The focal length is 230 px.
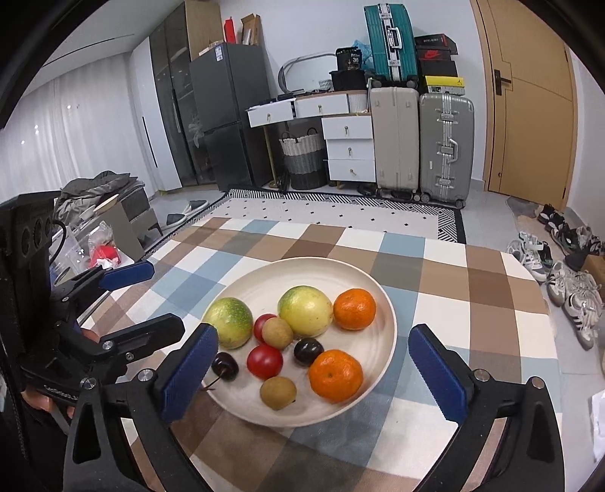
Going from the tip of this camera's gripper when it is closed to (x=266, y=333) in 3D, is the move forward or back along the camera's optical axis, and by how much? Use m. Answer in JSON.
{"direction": "forward", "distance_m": 0.057}

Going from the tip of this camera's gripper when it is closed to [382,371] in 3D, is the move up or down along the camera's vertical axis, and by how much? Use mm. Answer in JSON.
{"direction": "down", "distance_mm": 46}

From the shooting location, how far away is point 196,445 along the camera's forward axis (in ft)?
0.445

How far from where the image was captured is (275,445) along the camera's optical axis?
0.140 m

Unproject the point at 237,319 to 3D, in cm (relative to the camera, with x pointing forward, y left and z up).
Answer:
(19.8, 6.9, -5.3)

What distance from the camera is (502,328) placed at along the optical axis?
0.586 ft

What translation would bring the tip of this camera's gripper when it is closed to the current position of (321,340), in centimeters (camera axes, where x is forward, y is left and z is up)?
(8.5, -0.7, -3.9)

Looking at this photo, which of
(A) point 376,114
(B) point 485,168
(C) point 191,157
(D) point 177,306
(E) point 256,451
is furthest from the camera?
(C) point 191,157

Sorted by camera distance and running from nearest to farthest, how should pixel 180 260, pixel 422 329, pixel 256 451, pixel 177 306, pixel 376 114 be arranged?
pixel 422 329 < pixel 256 451 < pixel 177 306 < pixel 180 260 < pixel 376 114

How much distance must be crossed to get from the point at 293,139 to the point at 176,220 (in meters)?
1.167

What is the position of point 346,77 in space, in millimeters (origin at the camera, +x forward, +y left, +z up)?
(1177, -215, 1229)

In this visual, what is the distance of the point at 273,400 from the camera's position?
152mm

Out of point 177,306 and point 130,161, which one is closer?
point 177,306

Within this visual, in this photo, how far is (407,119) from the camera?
1.160 meters

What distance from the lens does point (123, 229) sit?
3.184 feet

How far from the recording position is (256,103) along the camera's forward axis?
170.4 cm

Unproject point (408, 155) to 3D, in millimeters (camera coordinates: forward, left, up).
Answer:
(1310, -617, 691)

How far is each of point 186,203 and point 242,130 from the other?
1.062 m

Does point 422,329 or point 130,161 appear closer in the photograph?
point 422,329

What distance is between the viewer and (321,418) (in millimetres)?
134

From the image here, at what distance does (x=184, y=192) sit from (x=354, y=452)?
3233mm

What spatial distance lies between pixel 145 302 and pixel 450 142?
5.154 feet

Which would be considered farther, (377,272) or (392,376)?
(377,272)

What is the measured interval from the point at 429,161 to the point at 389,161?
272 millimetres

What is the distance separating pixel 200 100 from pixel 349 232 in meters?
2.217

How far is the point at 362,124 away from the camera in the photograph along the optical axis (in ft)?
4.291

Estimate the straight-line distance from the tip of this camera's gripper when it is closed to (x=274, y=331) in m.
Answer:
0.069
